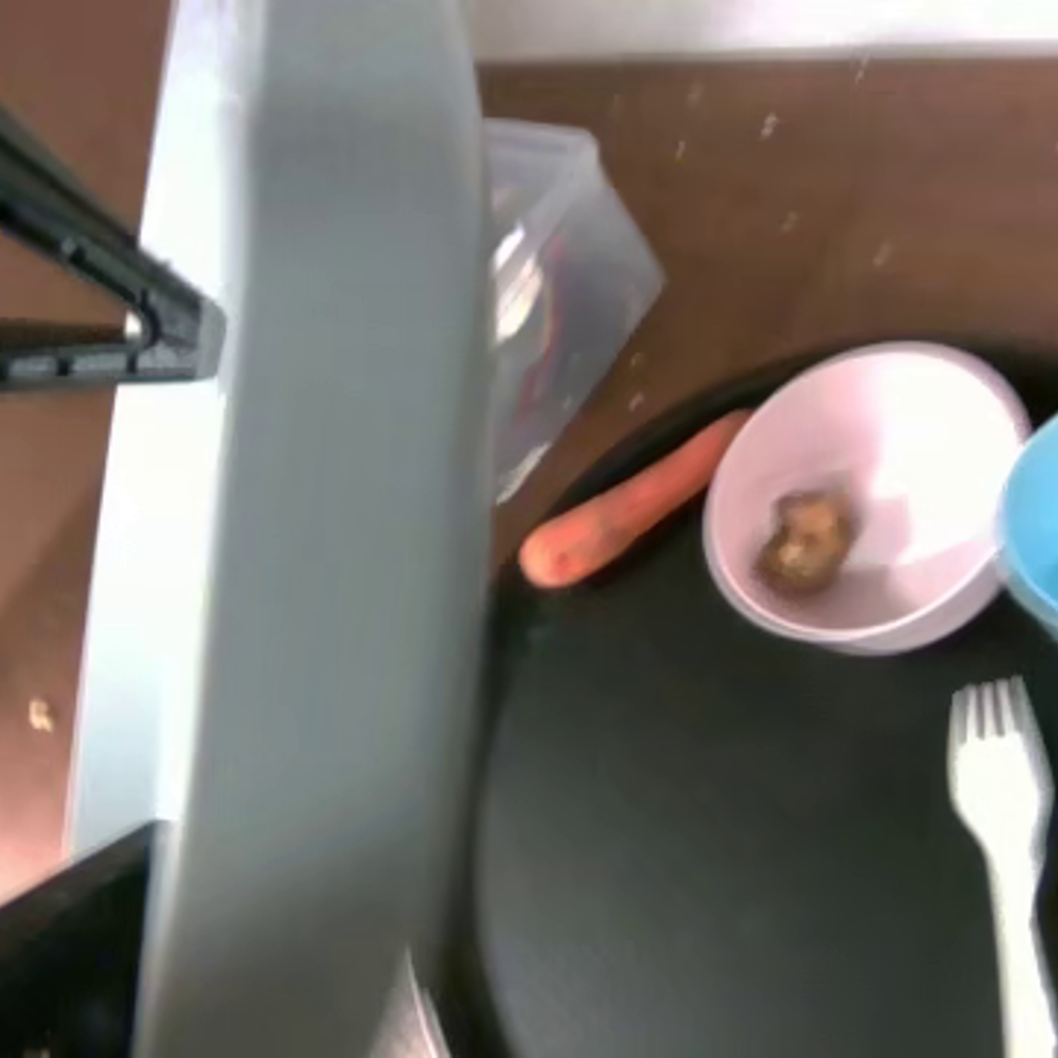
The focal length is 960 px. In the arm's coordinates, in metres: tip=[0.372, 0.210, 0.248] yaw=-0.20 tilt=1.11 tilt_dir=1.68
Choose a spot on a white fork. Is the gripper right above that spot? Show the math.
White fork: at (997, 750)
Going straight down, the gripper lands: below the picture
Offset right in the picture ≈ 0.004 m
Offset up in the picture ≈ 0.093 m
Picture right, in the arm's axes = (cos(yaw), sin(yaw)) = (cos(-0.20), sin(-0.20)) = (0.980, -0.199)
Picture up, in the arm's axes = (-sin(yaw), cos(yaw)) = (0.199, 0.980)
Move = offset right × picture right + offset up × picture up = 0.004 × (0.980, -0.199) + 0.093 × (0.199, 0.980) = (0.022, 0.090) m
New position = tip + move = (0.372, 0.210) + (0.022, 0.090) = (0.394, 0.300) m
Length of the move = √(0.022² + 0.090²) = 0.093 m
Lined up (within 0.02 m)? 0.093 ≥ 0.02, so no
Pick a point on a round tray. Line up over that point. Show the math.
Round tray: at (727, 891)
Going straight down, the gripper lands: below the picture
Offset right in the picture ≈ -0.101 m
Offset up in the picture ≈ 0.062 m
Picture right, in the arm's axes = (cos(yaw), sin(yaw)) = (cos(-0.20), sin(-0.20)) = (0.980, -0.199)
Picture up, in the arm's axes = (-sin(yaw), cos(yaw)) = (0.199, 0.980)
Move = offset right × picture right + offset up × picture up = -0.101 × (0.980, -0.199) + 0.062 × (0.199, 0.980) = (-0.087, 0.081) m
New position = tip + move = (0.372, 0.210) + (-0.087, 0.081) = (0.285, 0.291) m
Length of the move = √((-0.087)² + 0.081²) = 0.119 m
Lined up before the move (within 0.02 m)? 0.119 ≥ 0.02, so no
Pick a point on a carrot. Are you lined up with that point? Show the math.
Carrot: at (577, 542)
Going straight down, the gripper lands: below the picture
Offset right in the picture ≈ -0.155 m
Offset up in the picture ≈ 0.219 m
Picture right, in the arm's axes = (cos(yaw), sin(yaw)) = (cos(-0.20), sin(-0.20)) = (0.980, -0.199)
Picture up, in the arm's axes = (-sin(yaw), cos(yaw)) = (0.199, 0.980)
Move = offset right × picture right + offset up × picture up = -0.155 × (0.980, -0.199) + 0.219 × (0.199, 0.980) = (-0.108, 0.245) m
New position = tip + move = (0.372, 0.210) + (-0.108, 0.245) = (0.264, 0.455) m
Length of the move = √((-0.108)² + 0.245²) = 0.268 m
Lined up (within 0.02 m)? 0.268 ≥ 0.02, so no
